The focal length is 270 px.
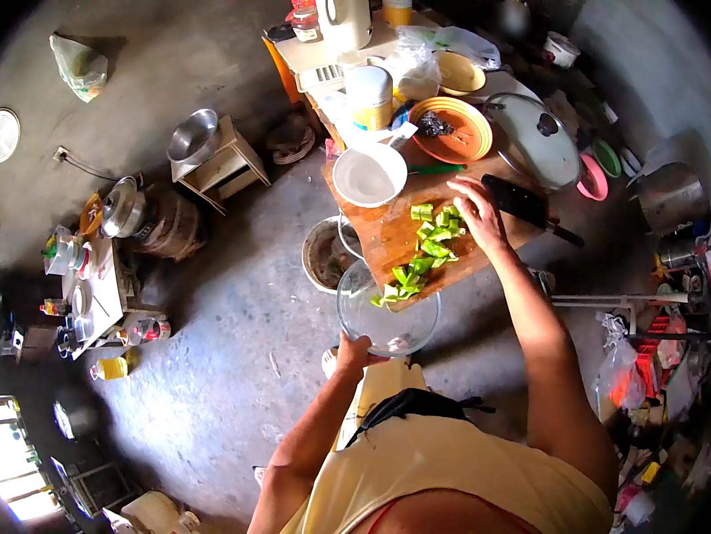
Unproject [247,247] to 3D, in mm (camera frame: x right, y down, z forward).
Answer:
(-621, -115, 1485)

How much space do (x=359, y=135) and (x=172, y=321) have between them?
1619mm

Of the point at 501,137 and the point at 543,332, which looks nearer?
the point at 543,332

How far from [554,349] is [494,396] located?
117.8cm

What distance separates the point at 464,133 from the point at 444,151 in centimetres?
8.2

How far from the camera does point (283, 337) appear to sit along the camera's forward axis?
1399 mm

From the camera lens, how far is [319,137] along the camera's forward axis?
150.9 centimetres

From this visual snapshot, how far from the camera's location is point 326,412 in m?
0.388

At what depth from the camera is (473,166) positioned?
21.85 inches

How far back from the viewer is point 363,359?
0.472 metres

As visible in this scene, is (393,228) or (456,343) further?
(456,343)

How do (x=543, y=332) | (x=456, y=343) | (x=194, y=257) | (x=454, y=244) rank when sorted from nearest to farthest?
(x=543, y=332) → (x=454, y=244) → (x=456, y=343) → (x=194, y=257)

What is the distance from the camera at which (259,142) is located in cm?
143.5

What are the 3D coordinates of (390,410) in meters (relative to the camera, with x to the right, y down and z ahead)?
(0.067, 0.276, 0.475)

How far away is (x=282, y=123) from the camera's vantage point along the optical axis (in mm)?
1369

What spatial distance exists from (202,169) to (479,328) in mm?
1655

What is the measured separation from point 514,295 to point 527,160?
387mm

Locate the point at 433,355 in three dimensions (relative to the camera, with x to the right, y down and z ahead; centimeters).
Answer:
(40.5, 45.6, 132.3)

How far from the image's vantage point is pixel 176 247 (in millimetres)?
1289

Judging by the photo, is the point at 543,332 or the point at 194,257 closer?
the point at 543,332

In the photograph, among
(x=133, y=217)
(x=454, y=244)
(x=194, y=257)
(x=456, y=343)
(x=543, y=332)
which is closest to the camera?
(x=543, y=332)

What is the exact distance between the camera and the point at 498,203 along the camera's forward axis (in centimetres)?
52.8

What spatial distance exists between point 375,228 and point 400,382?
18.52 inches
